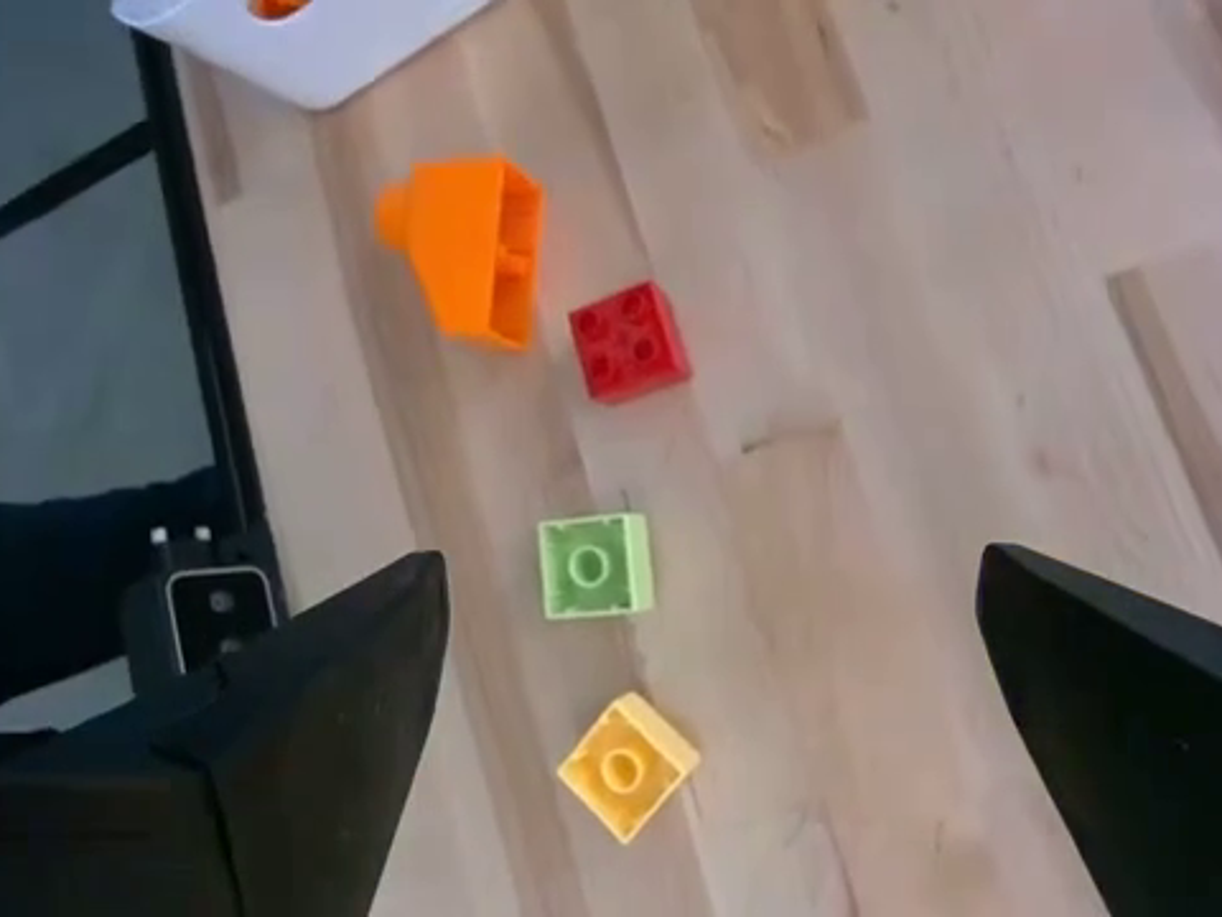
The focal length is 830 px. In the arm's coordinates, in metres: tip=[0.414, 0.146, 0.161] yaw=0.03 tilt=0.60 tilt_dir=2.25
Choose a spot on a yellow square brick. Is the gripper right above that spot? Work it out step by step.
Yellow square brick: pixel (635, 760)
Spot straight below the gripper: (890, 567)
Offset right in the image ~ -0.076 m
Offset up in the image ~ -0.060 m
Image right, in the arm's axes = (cos(yaw), sin(yaw)) = (cos(0.03), sin(0.03)) = (1.000, 0.030)
Image up, in the arm's axes = (-sin(yaw), cos(yaw)) = (-0.030, 1.000)
Move = offset right * image right + offset up * image up = -0.076 * (1.000, 0.030) + (-0.060) * (-0.030, 1.000) = (-0.074, -0.062) m
New position = tip + move = (0.414, 0.146) + (-0.074, -0.062) = (0.340, 0.084) m
Length of the move = sqrt((-0.074)**2 + (-0.062)**2) = 0.097 m
Lined up (within 0.02 m)? 0.097 >= 0.02, so no
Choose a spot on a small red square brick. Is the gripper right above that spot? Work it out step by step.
Small red square brick: pixel (627, 340)
Spot straight below the gripper: (890, 567)
Offset right in the image ~ -0.080 m
Offset up in the image ~ 0.074 m
Image right, in the arm's axes = (cos(yaw), sin(yaw)) = (cos(0.03), sin(0.03)) = (1.000, 0.030)
Image up, in the arm's axes = (-sin(yaw), cos(yaw)) = (-0.030, 1.000)
Move = offset right * image right + offset up * image up = -0.080 * (1.000, 0.030) + 0.074 * (-0.030, 1.000) = (-0.082, 0.072) m
New position = tip + move = (0.414, 0.146) + (-0.082, 0.072) = (0.332, 0.218) m
Length of the move = sqrt((-0.082)**2 + 0.072**2) = 0.109 m
Lined up (within 0.02 m)? 0.109 >= 0.02, so no
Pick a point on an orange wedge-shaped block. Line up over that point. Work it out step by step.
Orange wedge-shaped block: pixel (459, 215)
Spot straight below the gripper: (890, 567)
Offset right in the image ~ -0.135 m
Offset up in the image ~ 0.120 m
Image right, in the arm's axes = (cos(yaw), sin(yaw)) = (cos(0.03), sin(0.03)) = (1.000, 0.030)
Image up, in the arm's axes = (-sin(yaw), cos(yaw)) = (-0.030, 1.000)
Move = offset right * image right + offset up * image up = -0.135 * (1.000, 0.030) + 0.120 * (-0.030, 1.000) = (-0.139, 0.116) m
New position = tip + move = (0.414, 0.146) + (-0.139, 0.116) = (0.275, 0.262) m
Length of the move = sqrt((-0.139)**2 + 0.116**2) = 0.181 m
Lined up before moving (within 0.02 m)? 0.181 >= 0.02, so no
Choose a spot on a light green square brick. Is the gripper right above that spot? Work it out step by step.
Light green square brick: pixel (594, 548)
Spot straight below the gripper: (890, 567)
Offset right in the image ~ -0.090 m
Offset up in the image ~ 0.006 m
Image right, in the arm's axes = (cos(yaw), sin(yaw)) = (cos(0.03), sin(0.03)) = (1.000, 0.030)
Image up, in the arm's axes = (-sin(yaw), cos(yaw)) = (-0.030, 1.000)
Move = offset right * image right + offset up * image up = -0.090 * (1.000, 0.030) + 0.006 * (-0.030, 1.000) = (-0.090, 0.003) m
New position = tip + move = (0.414, 0.146) + (-0.090, 0.003) = (0.324, 0.149) m
Length of the move = sqrt((-0.090)**2 + 0.003**2) = 0.090 m
Lined up (within 0.02 m)? 0.090 >= 0.02, so no
